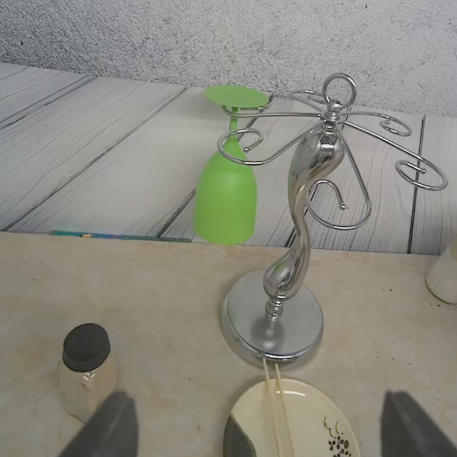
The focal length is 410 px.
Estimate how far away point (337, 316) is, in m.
0.604
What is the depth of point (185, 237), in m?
0.686
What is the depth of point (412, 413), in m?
0.084
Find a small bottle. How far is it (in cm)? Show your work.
Location: (89, 369)
Endpoints: (58, 374), (117, 370)
Size in pixels = sqrt((117 - 58)**2 + (374 - 370)**2) = 59 px
Real size ~ 5.6 cm
Depth = focal length * real size / size in pixels = 410 * 5.6 / 59 = 38.9 cm
